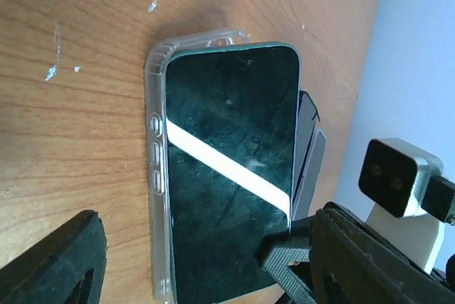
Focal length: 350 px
Operator: Work out how the tool tip must move in its own frame to touch the phone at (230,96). Use metres.
Robot: 0.010 meters right, 0.006 meters up, 0.077 meters forward
